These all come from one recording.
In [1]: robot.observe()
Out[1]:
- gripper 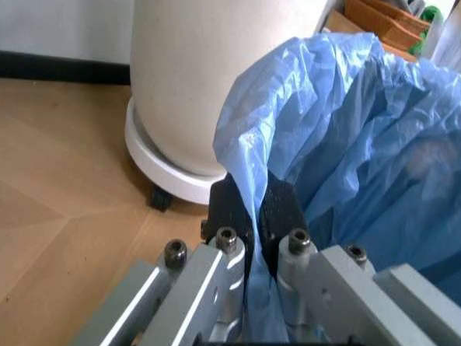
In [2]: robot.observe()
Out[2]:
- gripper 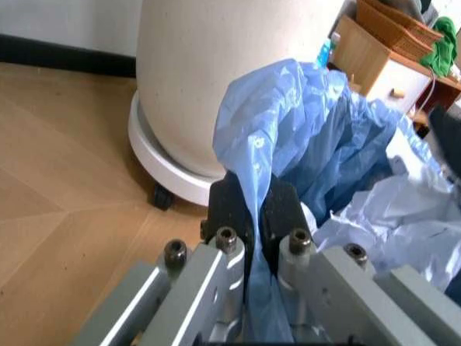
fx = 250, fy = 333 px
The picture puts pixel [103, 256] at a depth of 51 cm.
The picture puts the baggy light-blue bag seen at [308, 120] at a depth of 17 cm.
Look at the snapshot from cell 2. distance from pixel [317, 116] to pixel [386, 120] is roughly 6 cm
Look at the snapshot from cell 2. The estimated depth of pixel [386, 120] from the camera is 19 cm.
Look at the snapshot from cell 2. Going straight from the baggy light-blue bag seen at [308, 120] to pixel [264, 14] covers 28 cm.
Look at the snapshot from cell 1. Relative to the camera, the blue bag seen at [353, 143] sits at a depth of 19 cm.
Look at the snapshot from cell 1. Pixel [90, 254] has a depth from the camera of 52 cm.
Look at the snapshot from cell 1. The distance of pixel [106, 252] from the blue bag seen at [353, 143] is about 51 cm.
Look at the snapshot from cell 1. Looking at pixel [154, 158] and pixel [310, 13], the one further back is pixel [154, 158].
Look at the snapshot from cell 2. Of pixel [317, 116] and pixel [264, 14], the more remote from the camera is pixel [264, 14].
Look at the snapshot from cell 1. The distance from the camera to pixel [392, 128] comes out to 18 cm.
